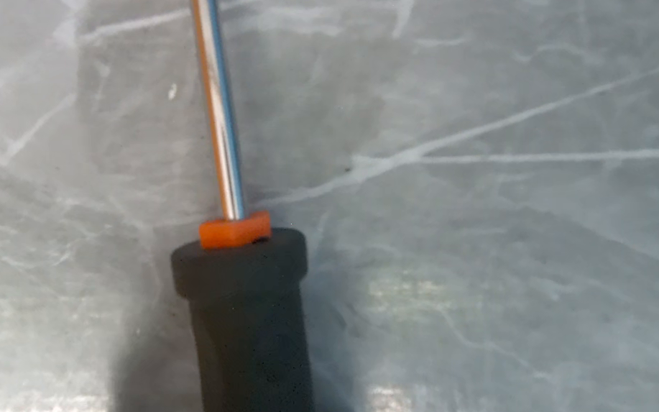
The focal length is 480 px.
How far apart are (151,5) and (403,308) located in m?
0.08

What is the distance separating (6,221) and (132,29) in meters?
0.05

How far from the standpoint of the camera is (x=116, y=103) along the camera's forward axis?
0.09m

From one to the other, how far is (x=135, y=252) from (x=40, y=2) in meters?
0.05

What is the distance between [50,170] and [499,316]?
0.324ft

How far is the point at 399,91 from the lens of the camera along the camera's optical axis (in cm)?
10.2

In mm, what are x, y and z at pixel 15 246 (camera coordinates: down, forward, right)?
(8, 92, -66)

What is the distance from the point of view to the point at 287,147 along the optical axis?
10.0 centimetres

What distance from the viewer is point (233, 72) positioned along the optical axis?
96 mm

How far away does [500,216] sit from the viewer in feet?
0.36

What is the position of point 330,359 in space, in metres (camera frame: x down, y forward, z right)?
(0.031, 0.108, -0.001)

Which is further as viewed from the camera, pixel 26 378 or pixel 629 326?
pixel 629 326

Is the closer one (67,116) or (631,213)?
(67,116)

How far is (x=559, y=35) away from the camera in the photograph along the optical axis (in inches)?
4.18

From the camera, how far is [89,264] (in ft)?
0.31

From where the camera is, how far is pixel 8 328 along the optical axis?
94 millimetres

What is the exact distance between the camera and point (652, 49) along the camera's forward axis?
0.360ft

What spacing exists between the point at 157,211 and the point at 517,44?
80mm

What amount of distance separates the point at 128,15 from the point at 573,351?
0.12m

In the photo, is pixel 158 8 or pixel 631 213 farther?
pixel 631 213

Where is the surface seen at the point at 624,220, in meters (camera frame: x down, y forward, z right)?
(0.002, 0.114, 0.060)
